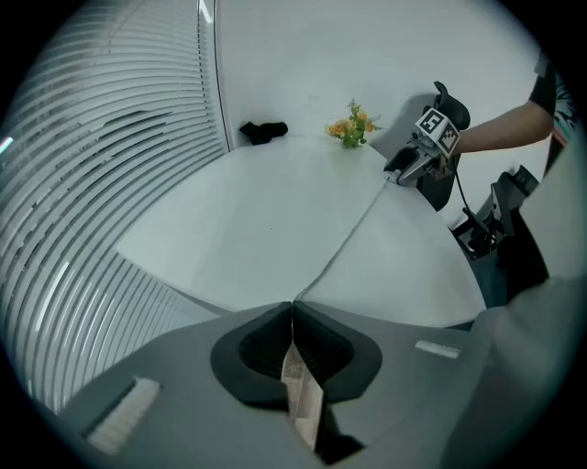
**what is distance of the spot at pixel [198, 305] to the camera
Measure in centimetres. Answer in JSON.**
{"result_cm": 11.7}

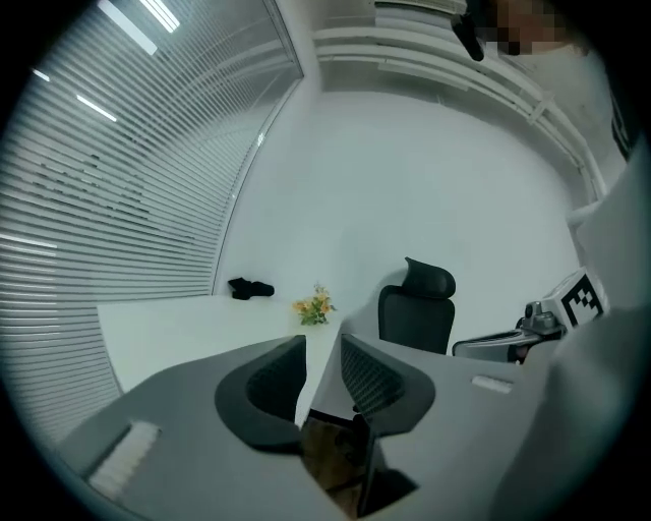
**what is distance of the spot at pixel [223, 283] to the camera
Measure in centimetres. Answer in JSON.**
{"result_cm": 70.1}

